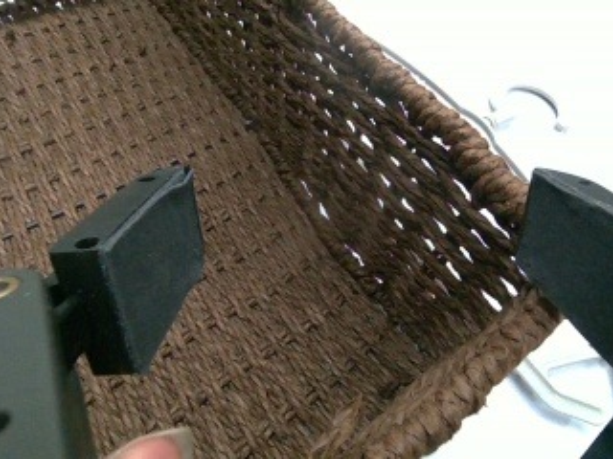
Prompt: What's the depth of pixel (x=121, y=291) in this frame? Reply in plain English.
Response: Pixel (x=121, y=291) has a depth from the camera of 7.2 cm.

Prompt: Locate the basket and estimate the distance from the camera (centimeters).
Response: (x=75, y=125), 26.2 cm

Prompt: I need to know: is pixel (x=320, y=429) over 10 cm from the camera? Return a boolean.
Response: True

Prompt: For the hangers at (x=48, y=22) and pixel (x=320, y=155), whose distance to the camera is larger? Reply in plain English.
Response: I don't see the hangers anywhere in the frame.

